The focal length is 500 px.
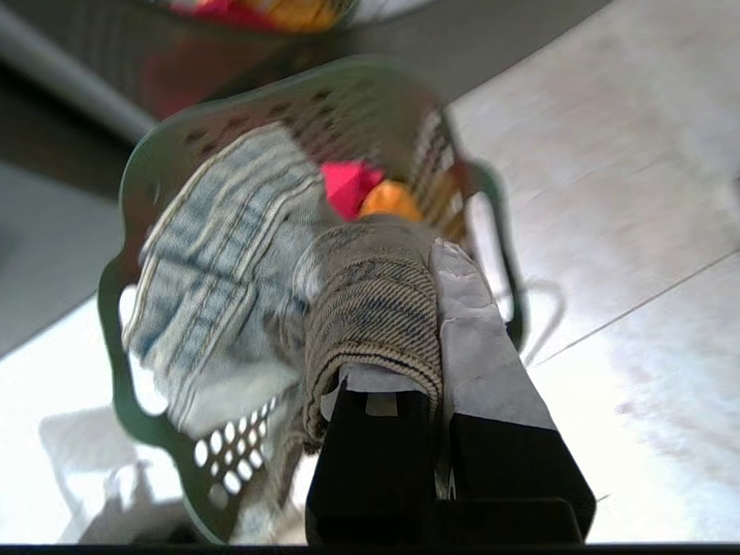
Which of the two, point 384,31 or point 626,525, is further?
point 626,525

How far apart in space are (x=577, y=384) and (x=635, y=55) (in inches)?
19.02

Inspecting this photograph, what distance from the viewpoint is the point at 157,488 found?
705 millimetres

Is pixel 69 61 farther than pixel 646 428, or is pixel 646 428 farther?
pixel 646 428

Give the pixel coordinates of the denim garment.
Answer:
(228, 254)

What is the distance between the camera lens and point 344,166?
615 mm

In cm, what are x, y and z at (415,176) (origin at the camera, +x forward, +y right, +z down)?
(59.1, 5.3, -11.8)

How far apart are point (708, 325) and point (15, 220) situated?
2.774 ft

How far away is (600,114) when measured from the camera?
0.72m

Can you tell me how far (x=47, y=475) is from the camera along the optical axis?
71.9cm

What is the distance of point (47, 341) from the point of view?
2.398 feet

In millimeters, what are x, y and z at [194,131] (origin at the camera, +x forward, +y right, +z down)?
(451, -156, -130)

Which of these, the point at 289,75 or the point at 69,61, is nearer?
the point at 69,61

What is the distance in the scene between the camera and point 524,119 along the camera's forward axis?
731 mm

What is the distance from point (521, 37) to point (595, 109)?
0.17 m

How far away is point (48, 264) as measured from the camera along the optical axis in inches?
22.45

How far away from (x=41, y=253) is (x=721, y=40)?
36.69 inches

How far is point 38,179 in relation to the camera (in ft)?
1.47
